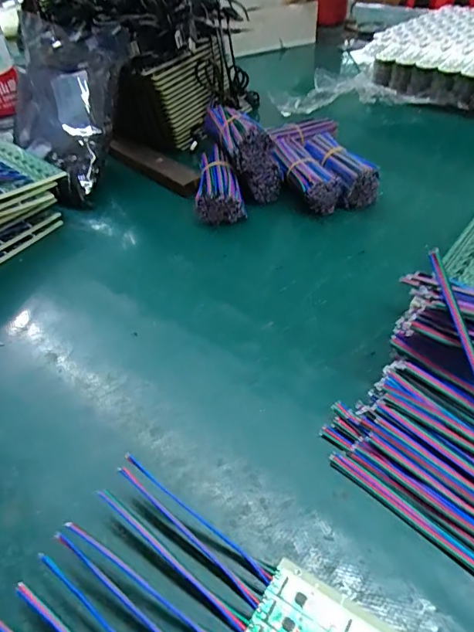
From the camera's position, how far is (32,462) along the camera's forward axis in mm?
275

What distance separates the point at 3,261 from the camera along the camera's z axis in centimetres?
42.1

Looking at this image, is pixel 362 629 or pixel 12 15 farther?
pixel 12 15

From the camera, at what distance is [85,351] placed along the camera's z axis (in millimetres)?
336

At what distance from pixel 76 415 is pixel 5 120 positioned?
456 millimetres

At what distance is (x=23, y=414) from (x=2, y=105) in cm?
45.5

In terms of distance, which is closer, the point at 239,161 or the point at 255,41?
the point at 239,161

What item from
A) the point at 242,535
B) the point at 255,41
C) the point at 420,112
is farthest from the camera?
the point at 255,41

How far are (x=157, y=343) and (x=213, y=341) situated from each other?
0.043m

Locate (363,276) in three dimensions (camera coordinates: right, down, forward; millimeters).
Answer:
(107, -34, 377)

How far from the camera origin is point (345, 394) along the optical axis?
0.964 ft

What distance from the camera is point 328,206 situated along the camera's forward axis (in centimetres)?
44.0

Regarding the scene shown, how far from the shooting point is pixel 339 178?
433mm

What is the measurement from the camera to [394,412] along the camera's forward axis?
259 millimetres

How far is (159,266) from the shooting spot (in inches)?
16.09

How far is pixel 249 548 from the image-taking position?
227 mm

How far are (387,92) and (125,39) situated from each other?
36.9cm

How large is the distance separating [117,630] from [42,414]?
0.146 meters

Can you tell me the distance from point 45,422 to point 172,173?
32.3 centimetres

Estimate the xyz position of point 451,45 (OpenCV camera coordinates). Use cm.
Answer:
(29.0, -36.6, 60.1)

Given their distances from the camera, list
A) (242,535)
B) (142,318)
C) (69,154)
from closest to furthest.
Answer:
1. (242,535)
2. (142,318)
3. (69,154)

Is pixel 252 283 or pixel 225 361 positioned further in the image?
pixel 252 283

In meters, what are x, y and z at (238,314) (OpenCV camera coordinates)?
(0.002, -0.001, 0.356)
